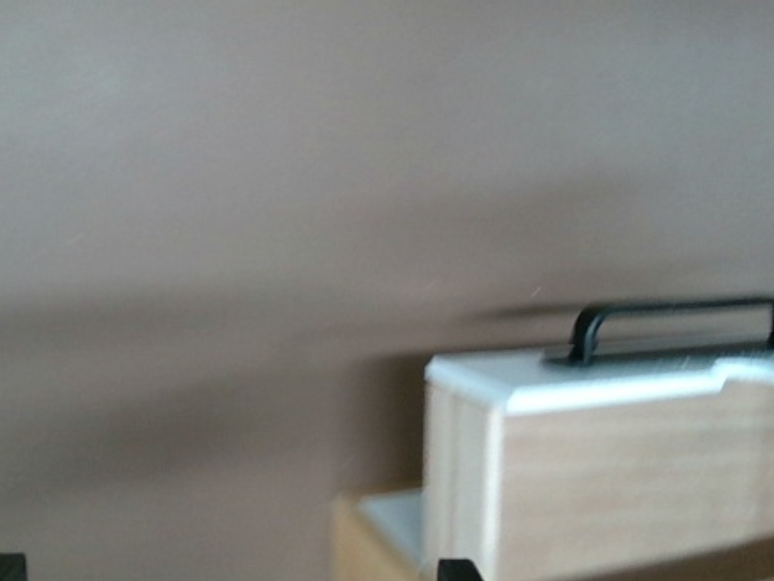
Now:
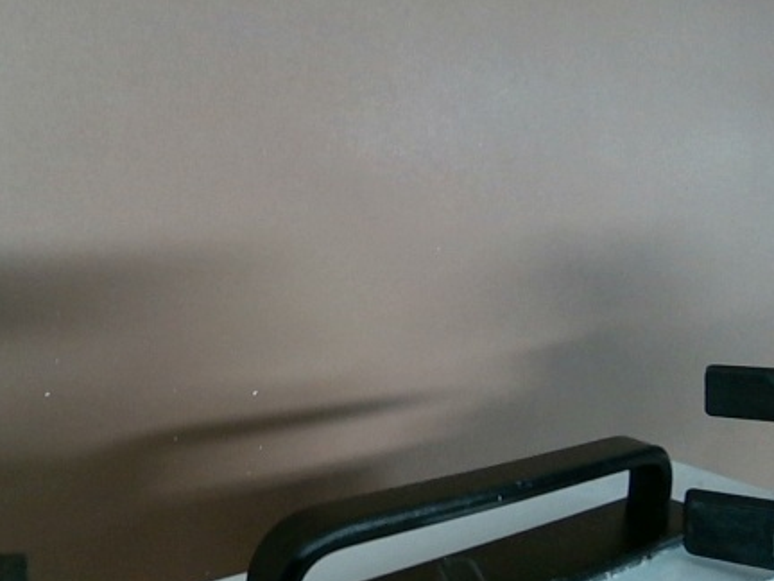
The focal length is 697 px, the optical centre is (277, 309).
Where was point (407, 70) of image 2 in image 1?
[630, 86]
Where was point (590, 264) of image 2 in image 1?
[773, 209]
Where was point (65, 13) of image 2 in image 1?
[445, 78]
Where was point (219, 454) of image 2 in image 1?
[514, 320]
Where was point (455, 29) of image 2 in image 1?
[663, 56]
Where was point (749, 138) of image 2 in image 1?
out of view
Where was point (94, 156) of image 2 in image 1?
[456, 150]
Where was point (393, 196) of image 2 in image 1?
[621, 165]
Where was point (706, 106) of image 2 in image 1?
out of view
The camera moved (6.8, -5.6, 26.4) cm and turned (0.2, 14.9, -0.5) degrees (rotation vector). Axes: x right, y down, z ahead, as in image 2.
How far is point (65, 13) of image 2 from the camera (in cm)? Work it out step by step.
Match in image 1: (445, 78)
Lens distortion: small
Without the rotation = (445, 78) rotated by (-0.2, -14.9, 0.5) degrees = (262, 88)
Parallax in x = 262 − 65 = 197 px
Pixels from centre = 262 − 277 = -15 px
Depth = (focal length × move right − pixels from centre × move ahead) / parallax = (697 × 6.8 − (-15) × 26.4) / 197 = (4739.6 − (-396)) / 197 = 5135.6 / 197 = 26.1 cm
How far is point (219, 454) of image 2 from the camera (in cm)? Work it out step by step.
Match in image 1: (514, 320)
Lens distortion: small
Without the rotation = (514, 320) rotated by (-0.2, -14.9, 0.5) degrees = (324, 323)
Parallax in y = 323 − 454 = -131 px
Pixels from centre = 323 − 309 = 14 px
Depth = (focal length × move down − pixels from centre × move ahead) / parallax = (697 × (-5.6) − 14 × 26.4) / (-131) = (-3903.2 − 369.6) / (-131) = -4272.8 / (-131) = 32.6 cm
